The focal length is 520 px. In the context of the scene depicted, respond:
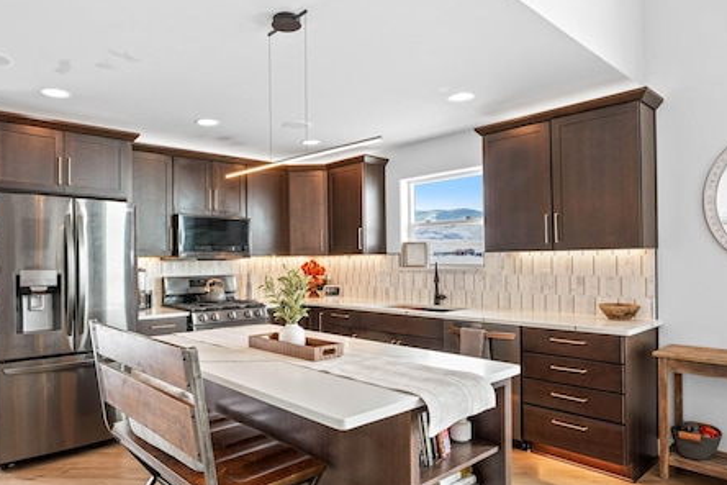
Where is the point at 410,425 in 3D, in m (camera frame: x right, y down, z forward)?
(0.14, 0.56, 1.60)

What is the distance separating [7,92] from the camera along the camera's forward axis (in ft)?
10.4

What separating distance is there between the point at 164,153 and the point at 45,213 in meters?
1.40

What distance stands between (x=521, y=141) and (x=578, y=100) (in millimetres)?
462

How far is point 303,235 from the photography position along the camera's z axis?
5515 millimetres

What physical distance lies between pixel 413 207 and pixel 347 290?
120cm

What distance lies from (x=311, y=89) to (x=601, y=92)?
6.45 ft

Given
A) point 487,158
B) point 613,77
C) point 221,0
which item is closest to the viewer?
point 221,0

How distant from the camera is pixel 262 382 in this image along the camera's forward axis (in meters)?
1.80

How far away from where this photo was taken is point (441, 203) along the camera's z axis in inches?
197

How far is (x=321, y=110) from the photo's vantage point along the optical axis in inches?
152

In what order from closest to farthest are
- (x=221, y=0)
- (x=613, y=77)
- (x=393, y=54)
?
(x=221, y=0)
(x=393, y=54)
(x=613, y=77)

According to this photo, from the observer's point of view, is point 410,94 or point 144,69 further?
point 410,94

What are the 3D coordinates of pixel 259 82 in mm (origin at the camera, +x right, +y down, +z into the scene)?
(-655, -991, 3238)

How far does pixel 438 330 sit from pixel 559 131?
1.67m

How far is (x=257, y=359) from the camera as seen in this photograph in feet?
7.25

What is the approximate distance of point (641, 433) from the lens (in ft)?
10.8

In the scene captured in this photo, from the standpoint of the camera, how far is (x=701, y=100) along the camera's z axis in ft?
11.4

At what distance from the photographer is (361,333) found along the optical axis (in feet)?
15.3

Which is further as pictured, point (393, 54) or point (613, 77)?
point (613, 77)

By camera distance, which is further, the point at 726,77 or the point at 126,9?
the point at 726,77

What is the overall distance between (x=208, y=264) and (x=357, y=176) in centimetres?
177

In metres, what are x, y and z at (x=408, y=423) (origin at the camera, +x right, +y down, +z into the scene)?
(0.14, 0.56, 1.61)
